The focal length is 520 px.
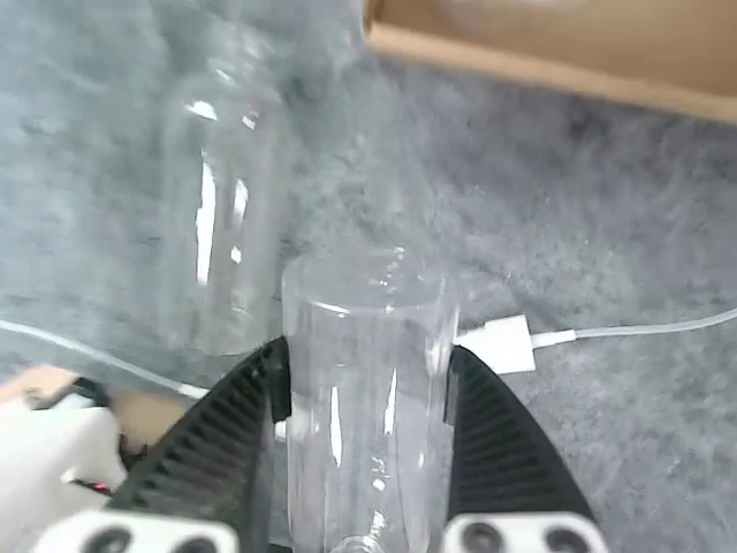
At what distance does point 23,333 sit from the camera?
239mm

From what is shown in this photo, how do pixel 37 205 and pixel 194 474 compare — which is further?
pixel 37 205

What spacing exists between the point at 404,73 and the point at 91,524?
0.173m

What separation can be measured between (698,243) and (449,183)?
0.344ft

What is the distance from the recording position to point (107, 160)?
0.210 metres

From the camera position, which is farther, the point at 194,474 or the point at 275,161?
the point at 275,161

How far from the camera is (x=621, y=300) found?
0.221m

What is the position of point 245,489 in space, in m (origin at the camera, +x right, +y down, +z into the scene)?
(-0.022, 0.035, 0.086)

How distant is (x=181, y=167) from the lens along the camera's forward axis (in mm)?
210

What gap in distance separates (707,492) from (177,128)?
0.952 ft

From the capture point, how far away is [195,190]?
21.2 cm

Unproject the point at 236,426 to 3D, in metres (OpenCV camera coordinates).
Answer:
(-0.028, 0.029, 0.100)

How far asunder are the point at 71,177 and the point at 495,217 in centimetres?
17.4

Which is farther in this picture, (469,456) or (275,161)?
(275,161)

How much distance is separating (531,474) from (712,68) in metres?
0.178

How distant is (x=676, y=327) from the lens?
224mm

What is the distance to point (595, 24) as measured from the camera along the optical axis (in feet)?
0.621

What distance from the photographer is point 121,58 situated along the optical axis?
0.647 feet

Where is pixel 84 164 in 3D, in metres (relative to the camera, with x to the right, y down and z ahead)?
(-0.119, -0.046, 0.211)

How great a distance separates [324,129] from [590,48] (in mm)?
103

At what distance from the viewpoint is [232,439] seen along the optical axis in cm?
9.7
